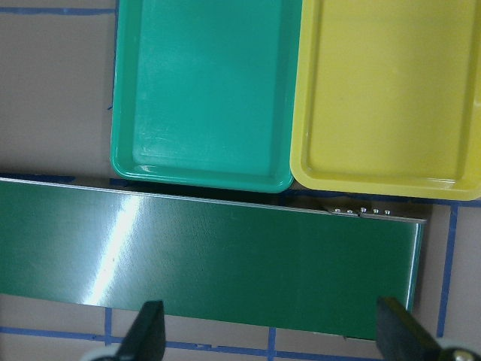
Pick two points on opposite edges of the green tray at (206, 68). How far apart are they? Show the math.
Real size ≈ 24.1 cm
Edge pixels: (115, 87), (293, 96)
Size in pixels = sqrt((293 - 115)^2 + (96 - 87)^2) = 178 px
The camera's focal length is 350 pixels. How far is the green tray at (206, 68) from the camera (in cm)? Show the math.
Distance = focal length * real size / size in pixels = 350 * 24.1 / 178 = 47.4 cm
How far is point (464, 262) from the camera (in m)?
0.485
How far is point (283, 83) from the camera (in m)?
0.478
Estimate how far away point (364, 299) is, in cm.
42.4
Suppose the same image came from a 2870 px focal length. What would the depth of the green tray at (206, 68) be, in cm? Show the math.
Distance = focal length * real size / size in pixels = 2870 * 24.1 / 178 = 388.6 cm
